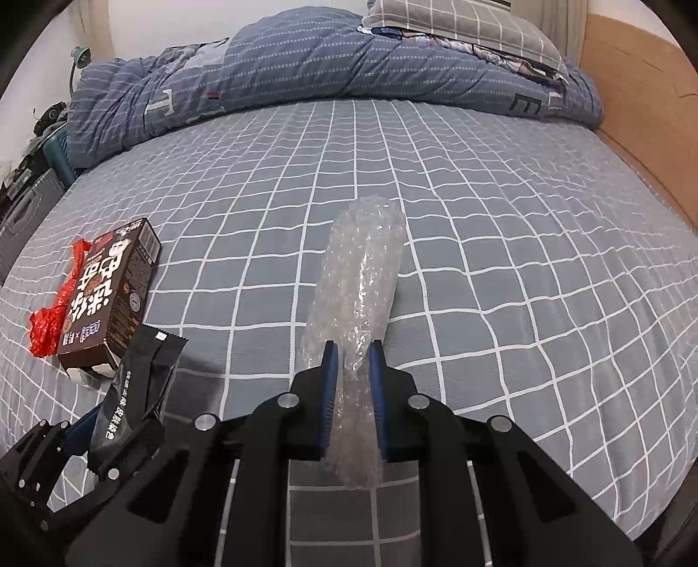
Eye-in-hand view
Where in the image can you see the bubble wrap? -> (x=358, y=284)
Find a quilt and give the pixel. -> (x=306, y=74)
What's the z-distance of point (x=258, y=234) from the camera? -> 25.4 cm
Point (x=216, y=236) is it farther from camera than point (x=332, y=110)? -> no
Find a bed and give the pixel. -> (x=480, y=218)
